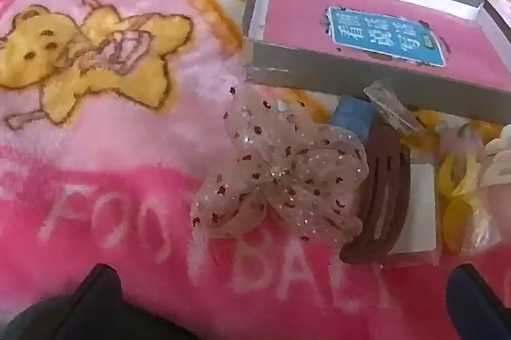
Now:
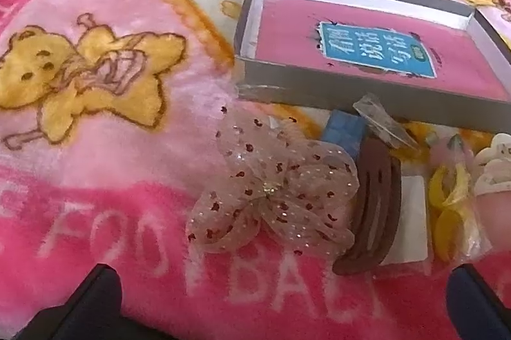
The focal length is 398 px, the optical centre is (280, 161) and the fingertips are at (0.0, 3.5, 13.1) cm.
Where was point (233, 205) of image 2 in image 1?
[240, 189]
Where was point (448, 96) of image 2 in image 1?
[459, 86]
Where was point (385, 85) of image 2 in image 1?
[395, 72]
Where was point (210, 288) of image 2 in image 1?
[214, 274]
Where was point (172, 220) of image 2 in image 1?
[176, 203]
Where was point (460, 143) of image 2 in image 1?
[470, 133]
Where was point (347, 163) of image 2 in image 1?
[356, 149]
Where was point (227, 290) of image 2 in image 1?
[231, 276]
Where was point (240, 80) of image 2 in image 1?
[248, 62]
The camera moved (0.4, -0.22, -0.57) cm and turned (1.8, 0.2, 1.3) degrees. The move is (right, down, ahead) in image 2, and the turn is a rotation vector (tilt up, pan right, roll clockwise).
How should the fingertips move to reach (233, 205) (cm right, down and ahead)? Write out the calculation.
In image 1: (240, 189)
Lens distortion: small
Without the rotation = (240, 189) rotated by (-1.8, -0.2, -1.3) degrees = (239, 203)
Shift in x = 239 - 233 = 6 px, too small to triangulate
Estimated depth ~ 21.9 cm
Right of the camera = (x - centre x) * depth / focal length = (233 - 280) * 21.9 / 398 = -2.6 cm
Down from the camera = (y - centre y) * depth / focal length = (205 - 161) * 21.9 / 398 = 2.4 cm
Offset = (right, down, depth) - fingertips = (-2.6, 2.4, 21.9) - (0.0, 3.5, 13.1) = (-2.6, -1.1, 8.8) cm
If I closed now, would that point be between the fingertips? no
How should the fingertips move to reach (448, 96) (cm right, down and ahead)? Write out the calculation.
In image 1: (459, 86)
Lens distortion: too large to triangulate
Estimated depth ~ 31.2 cm
Right of the camera ~ 14.2 cm
Down from the camera ~ -5.4 cm
Offset = (right, down, depth) - fingertips = (14.2, -5.4, 31.2) - (0.0, 3.5, 13.1) = (14.2, -8.9, 18.1) cm
If I closed now, would that point be between the fingertips? no
